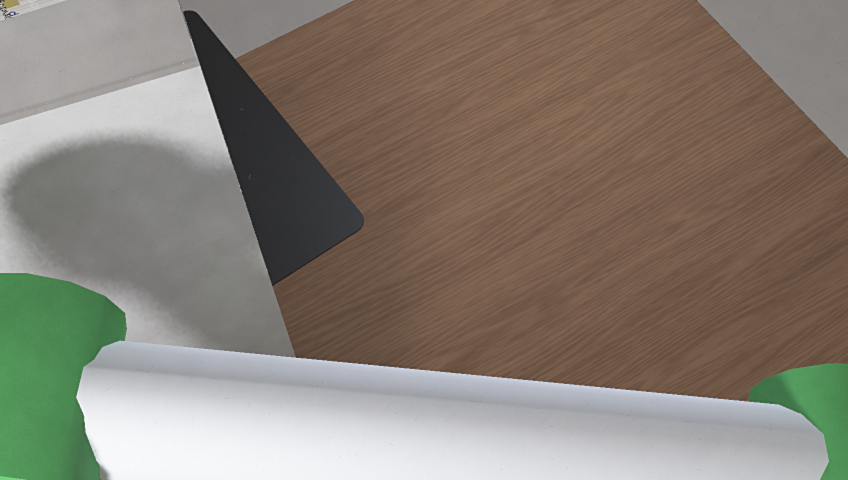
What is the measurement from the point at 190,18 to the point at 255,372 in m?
0.994

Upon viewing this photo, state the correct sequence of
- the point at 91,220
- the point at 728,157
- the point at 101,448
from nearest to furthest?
the point at 101,448 → the point at 91,220 → the point at 728,157

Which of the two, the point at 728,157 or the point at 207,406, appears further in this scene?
the point at 728,157

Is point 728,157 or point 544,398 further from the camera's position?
point 728,157

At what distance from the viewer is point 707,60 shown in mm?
1497

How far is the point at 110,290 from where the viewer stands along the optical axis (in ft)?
2.935

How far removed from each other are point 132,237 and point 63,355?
0.229 meters

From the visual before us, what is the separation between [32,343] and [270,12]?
1863 millimetres

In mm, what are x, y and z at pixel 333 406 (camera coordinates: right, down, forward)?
(-52, 96, 659)

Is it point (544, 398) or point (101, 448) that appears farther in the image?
point (544, 398)

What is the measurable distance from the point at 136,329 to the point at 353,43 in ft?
2.218

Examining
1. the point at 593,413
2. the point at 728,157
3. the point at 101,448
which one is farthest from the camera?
the point at 728,157

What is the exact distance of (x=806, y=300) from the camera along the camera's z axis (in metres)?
1.328

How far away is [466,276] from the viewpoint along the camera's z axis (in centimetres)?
135.6

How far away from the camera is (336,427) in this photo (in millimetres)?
655

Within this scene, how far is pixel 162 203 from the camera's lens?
819 millimetres

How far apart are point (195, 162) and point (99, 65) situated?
107 millimetres

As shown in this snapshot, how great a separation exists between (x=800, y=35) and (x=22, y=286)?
2019 mm

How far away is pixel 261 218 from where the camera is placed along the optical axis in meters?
1.399

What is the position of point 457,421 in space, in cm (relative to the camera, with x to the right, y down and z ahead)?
(2.0, 10.8, 67.5)

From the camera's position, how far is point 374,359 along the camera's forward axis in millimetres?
1309

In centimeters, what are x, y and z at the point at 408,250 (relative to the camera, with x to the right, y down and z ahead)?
(-1.9, 1.3, 137.5)

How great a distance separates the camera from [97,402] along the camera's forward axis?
0.624m
